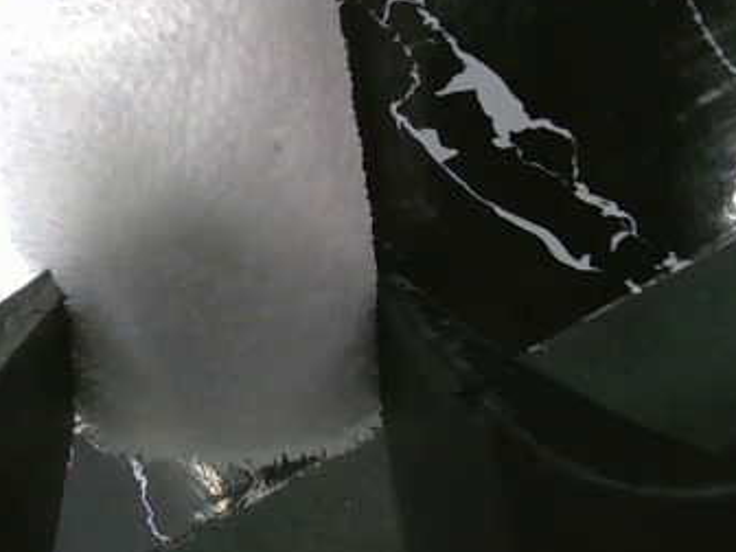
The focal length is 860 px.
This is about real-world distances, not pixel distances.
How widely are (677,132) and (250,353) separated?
0.249 ft

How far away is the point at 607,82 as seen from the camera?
5.60 inches

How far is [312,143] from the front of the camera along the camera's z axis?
118mm

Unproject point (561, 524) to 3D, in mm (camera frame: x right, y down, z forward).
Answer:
(14, 19, 69)

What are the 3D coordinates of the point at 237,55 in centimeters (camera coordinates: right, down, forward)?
(-1.7, -2.9, 10.9)

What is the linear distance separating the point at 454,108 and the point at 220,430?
0.067m

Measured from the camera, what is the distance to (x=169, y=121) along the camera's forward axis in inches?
4.33

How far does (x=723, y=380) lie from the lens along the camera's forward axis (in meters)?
0.149

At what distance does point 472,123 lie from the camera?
14.9 cm

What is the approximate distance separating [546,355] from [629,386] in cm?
1.4

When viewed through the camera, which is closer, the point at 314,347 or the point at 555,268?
the point at 314,347

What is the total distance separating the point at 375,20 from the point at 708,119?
0.184 feet

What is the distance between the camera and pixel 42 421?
0.114 meters

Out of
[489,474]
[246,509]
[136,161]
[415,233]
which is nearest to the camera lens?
[489,474]

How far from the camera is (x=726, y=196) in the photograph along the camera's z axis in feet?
0.464

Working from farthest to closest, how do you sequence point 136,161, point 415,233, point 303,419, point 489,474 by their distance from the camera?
1. point 415,233
2. point 303,419
3. point 136,161
4. point 489,474

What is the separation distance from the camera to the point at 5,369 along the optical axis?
3.74 inches

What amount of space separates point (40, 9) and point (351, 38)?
6.1 cm

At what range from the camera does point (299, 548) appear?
17.8cm

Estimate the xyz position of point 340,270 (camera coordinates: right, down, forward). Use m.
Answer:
(-0.004, -0.001, 0.128)

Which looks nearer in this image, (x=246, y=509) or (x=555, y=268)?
(x=555, y=268)

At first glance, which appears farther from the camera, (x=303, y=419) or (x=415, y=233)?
(x=415, y=233)

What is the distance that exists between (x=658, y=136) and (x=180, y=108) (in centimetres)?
7.8
